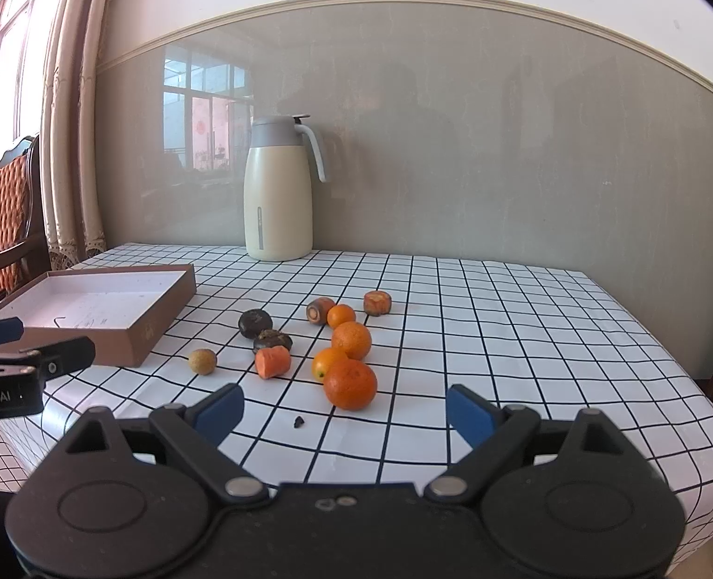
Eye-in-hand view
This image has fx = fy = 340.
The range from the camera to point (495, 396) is 29 centimeters.
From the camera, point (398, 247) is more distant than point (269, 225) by 9 centimeters.
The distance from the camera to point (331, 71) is 60 centimeters.
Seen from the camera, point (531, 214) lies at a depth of 63 centimeters.
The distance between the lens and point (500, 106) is 57 centimeters.
